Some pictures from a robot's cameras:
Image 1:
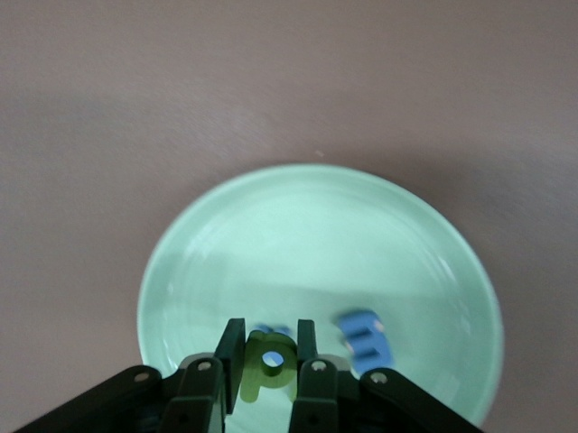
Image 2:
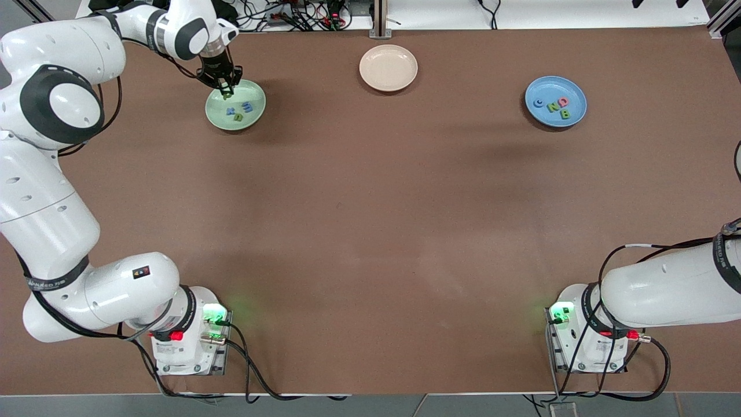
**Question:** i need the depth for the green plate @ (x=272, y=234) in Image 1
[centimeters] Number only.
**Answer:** 20.4

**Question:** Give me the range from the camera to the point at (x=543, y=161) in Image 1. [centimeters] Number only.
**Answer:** 18.6

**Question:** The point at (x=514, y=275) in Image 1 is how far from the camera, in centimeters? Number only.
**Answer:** 19.8

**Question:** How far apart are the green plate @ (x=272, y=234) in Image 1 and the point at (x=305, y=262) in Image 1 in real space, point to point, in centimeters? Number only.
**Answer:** 2.6

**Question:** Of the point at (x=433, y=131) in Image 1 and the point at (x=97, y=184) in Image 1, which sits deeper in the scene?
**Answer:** point at (x=97, y=184) in Image 1

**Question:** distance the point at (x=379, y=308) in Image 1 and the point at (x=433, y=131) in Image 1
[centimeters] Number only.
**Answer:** 10.5

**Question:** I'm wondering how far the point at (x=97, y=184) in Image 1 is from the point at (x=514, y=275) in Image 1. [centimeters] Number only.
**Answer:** 25.7

